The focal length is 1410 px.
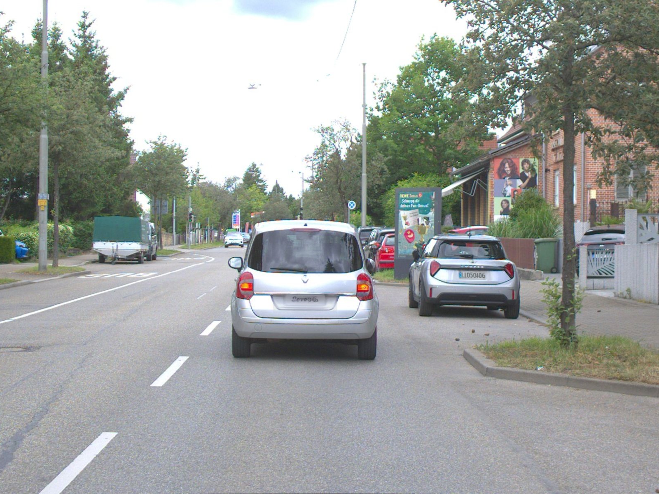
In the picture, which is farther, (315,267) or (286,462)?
(315,267)

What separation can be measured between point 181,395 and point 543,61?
5175mm

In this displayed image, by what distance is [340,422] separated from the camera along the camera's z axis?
11275mm

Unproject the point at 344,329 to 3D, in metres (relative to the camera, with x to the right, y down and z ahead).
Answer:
(0.16, 0.87, 15.05)

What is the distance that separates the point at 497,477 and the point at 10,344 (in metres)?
10.5

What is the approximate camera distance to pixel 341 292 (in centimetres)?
1510

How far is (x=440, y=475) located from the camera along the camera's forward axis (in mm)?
8994

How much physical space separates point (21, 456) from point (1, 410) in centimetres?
244

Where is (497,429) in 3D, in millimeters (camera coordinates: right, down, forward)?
(1310, 1413, 11011)

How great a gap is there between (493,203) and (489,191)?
4.27 feet

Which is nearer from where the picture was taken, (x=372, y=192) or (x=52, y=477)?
(x=52, y=477)

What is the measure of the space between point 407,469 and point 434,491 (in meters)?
0.70

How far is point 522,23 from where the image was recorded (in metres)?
15.2

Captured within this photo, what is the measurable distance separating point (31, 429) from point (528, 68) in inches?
323

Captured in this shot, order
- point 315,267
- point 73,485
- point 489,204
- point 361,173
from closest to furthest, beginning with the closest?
point 73,485 → point 315,267 → point 489,204 → point 361,173

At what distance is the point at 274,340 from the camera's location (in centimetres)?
1509

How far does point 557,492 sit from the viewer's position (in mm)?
8420

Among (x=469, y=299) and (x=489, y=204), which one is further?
(x=489, y=204)

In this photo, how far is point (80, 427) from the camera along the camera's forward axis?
10858mm

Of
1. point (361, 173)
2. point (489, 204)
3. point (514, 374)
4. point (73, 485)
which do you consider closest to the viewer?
point (73, 485)

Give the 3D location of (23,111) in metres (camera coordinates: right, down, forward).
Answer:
(-7.74, -3.41, 35.54)

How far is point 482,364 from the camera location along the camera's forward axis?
52.3 ft

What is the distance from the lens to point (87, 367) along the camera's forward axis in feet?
50.6
